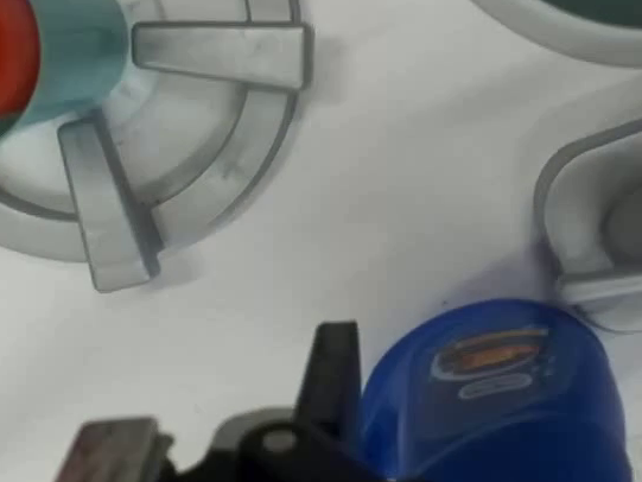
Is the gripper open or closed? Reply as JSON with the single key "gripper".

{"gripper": "open"}

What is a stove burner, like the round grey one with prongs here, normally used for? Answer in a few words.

Heating pots and pans

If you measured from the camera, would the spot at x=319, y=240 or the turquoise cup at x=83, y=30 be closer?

turquoise cup at x=83, y=30

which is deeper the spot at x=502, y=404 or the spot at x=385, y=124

spot at x=385, y=124

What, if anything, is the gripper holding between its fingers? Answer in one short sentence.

The gripper is not holding anything between its fingers.

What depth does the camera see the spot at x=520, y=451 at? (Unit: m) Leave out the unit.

0.189

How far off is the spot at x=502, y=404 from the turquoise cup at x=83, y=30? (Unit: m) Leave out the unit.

0.132

